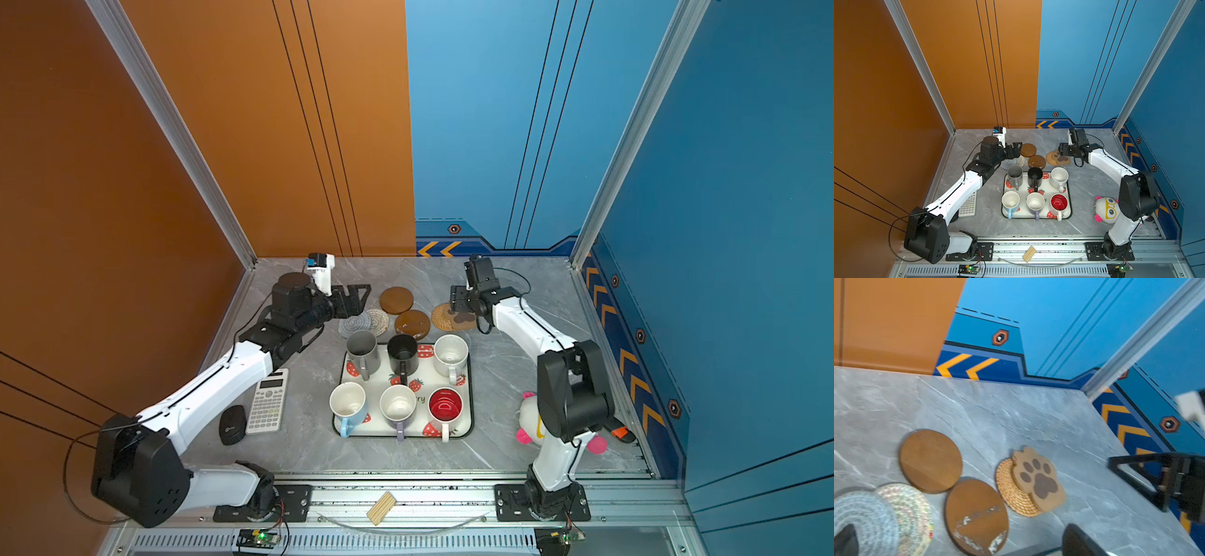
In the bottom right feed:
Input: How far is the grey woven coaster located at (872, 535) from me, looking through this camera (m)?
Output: About 0.258 metres.
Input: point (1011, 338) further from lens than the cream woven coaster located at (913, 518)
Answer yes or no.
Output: yes
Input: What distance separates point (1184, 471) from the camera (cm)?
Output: Somewhere near 31.7 centimetres.
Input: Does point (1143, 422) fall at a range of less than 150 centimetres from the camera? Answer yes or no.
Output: yes
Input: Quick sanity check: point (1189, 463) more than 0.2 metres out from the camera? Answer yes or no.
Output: yes
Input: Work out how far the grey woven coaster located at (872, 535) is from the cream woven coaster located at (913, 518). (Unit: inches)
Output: It's about 2.4 inches.
